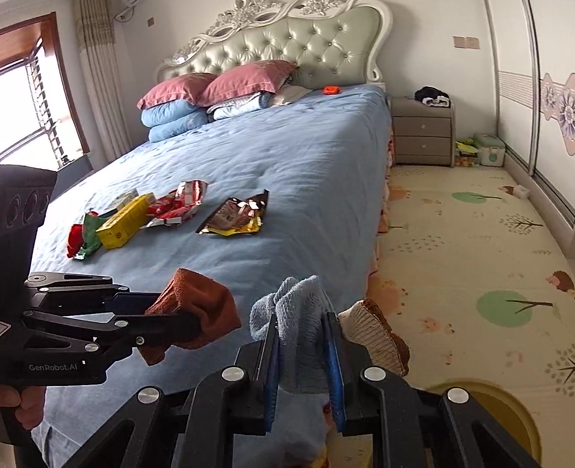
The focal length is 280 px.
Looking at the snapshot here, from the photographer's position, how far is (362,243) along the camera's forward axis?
23.32 inches

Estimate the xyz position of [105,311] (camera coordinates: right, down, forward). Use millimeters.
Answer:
(-124, 49, 152)

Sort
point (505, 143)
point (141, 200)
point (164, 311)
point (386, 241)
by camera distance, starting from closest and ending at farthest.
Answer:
point (164, 311)
point (141, 200)
point (386, 241)
point (505, 143)

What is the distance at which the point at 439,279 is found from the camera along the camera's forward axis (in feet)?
2.713

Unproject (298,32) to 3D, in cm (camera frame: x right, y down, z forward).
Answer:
(6.2, -146.7, 161.5)

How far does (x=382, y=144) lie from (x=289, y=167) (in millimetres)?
685

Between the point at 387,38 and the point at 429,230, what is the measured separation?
144.6 centimetres

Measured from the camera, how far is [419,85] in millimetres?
1625

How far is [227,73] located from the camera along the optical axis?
5.395 feet

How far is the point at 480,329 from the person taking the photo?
622 mm

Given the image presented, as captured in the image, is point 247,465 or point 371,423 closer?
point 371,423

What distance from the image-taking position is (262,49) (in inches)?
69.91

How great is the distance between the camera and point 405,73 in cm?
161.3

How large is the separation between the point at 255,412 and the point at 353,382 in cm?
3.0

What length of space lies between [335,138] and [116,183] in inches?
32.40

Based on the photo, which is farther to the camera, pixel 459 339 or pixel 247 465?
pixel 459 339

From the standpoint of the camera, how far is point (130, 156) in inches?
62.79

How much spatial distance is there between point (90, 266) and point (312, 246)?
0.341 metres

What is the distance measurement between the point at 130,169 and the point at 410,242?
49.25 inches

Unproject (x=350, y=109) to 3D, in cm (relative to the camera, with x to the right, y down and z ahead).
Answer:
(22.8, -46.2, 93.1)

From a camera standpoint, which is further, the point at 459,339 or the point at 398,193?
the point at 398,193

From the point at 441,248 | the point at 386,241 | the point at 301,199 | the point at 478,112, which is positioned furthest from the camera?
the point at 478,112

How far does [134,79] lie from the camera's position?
2294 mm
